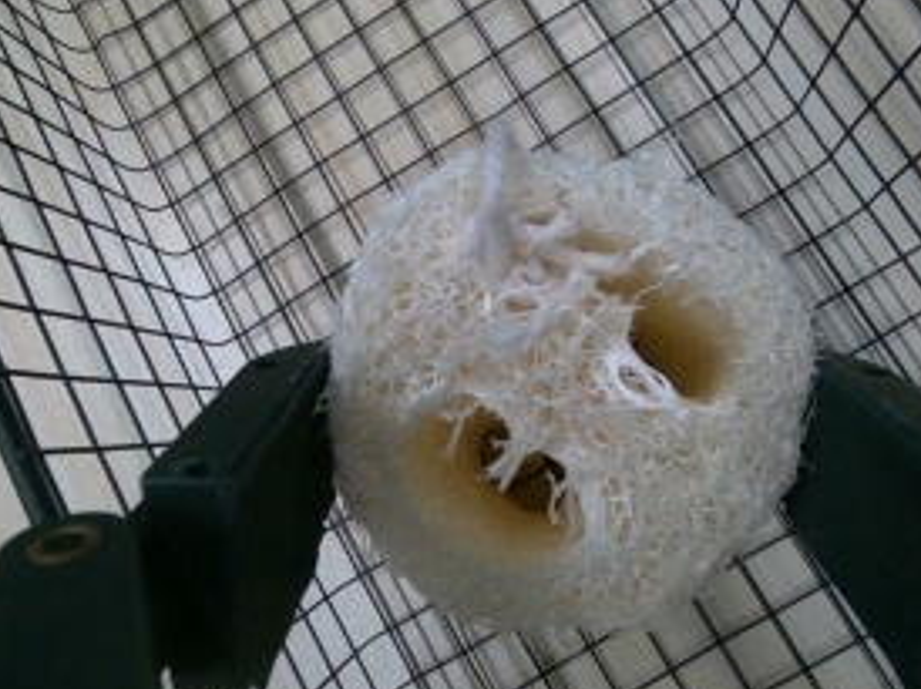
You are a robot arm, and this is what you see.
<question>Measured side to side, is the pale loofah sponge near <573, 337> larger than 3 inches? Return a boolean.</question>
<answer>False</answer>
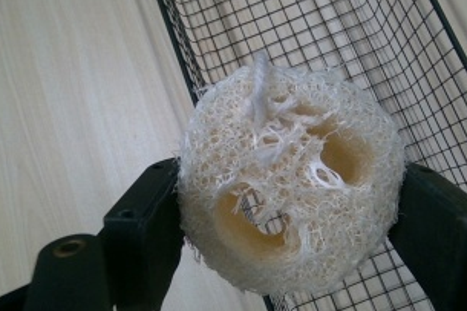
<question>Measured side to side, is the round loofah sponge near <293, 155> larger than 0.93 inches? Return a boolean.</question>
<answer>True</answer>
